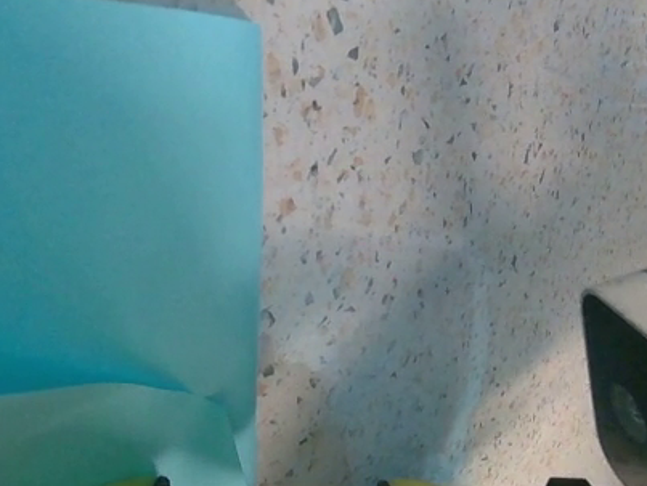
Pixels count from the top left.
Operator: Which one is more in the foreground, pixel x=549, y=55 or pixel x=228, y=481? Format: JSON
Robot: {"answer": "pixel x=228, y=481"}
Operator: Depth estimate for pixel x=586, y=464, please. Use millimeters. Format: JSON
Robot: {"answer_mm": 340}
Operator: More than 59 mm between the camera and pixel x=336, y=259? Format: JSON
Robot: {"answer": true}
